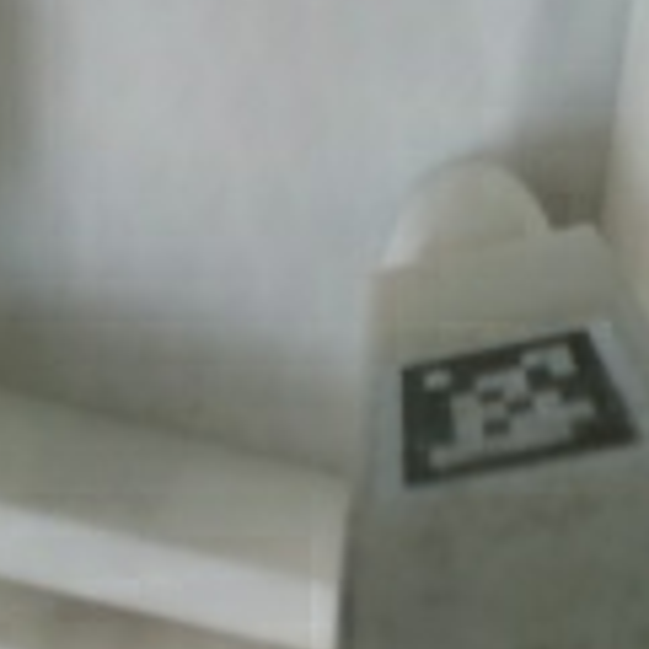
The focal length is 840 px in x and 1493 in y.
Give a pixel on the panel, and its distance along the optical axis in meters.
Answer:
(174,131), 0.145 meters

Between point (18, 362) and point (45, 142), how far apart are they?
0.90 inches

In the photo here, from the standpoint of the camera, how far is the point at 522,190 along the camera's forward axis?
13.9cm

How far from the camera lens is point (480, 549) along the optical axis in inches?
2.55

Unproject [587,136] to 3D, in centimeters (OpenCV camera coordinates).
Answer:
(4.4, -1.8, 13.9)

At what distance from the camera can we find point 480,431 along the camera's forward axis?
0.08 m

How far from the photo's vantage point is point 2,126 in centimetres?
14.7

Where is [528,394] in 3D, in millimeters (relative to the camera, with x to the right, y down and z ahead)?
(20, 4, 82)

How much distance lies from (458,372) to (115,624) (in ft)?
0.23

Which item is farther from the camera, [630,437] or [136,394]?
[136,394]

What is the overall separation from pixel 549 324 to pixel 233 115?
67mm

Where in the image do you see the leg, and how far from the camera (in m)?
(549, 560), 0.062 m

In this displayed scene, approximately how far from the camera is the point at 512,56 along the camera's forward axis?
138 mm

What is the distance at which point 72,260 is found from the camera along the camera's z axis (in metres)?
0.15

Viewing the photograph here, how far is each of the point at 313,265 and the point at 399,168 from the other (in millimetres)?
18

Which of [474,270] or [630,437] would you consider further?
[474,270]

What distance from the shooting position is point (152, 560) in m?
0.13

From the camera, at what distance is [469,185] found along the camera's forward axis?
0.454ft

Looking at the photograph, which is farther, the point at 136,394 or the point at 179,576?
the point at 136,394
